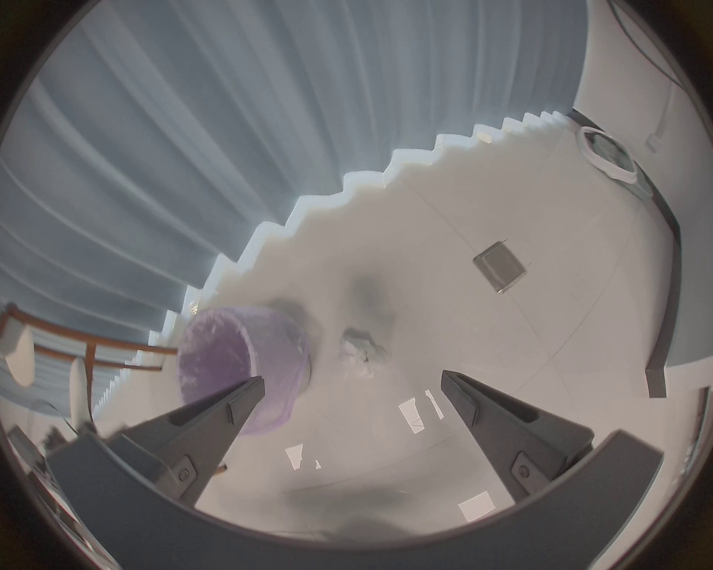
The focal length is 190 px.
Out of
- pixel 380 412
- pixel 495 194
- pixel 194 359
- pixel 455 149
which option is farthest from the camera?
pixel 455 149

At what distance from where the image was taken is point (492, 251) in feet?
1.43

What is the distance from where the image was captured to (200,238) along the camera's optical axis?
462 mm

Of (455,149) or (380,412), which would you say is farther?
(455,149)

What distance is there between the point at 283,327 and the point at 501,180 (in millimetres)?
764

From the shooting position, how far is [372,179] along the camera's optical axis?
0.60 metres

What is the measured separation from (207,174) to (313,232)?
360 millimetres

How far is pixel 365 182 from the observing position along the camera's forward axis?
1.988 feet

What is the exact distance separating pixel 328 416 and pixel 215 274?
64.6 centimetres

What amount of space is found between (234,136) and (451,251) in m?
0.61

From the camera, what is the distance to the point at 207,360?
0.32 m

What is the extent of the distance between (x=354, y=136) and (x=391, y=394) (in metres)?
0.69

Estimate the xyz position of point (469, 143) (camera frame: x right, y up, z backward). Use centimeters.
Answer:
(43.9, 54.8, -56.3)

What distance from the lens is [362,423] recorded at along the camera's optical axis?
1.252ft

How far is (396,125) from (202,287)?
885mm

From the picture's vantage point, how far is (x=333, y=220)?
0.58m

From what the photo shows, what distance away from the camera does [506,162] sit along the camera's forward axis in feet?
1.65

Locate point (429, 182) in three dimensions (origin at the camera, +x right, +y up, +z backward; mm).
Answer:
(238, 332, -545)

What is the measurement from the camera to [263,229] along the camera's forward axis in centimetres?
65.5

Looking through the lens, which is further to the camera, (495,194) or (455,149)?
(455,149)

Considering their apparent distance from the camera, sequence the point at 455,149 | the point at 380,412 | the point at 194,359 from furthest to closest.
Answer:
the point at 455,149 → the point at 380,412 → the point at 194,359

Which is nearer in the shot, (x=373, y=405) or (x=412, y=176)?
(x=373, y=405)

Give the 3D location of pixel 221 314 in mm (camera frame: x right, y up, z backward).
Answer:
(-226, -48, -279)
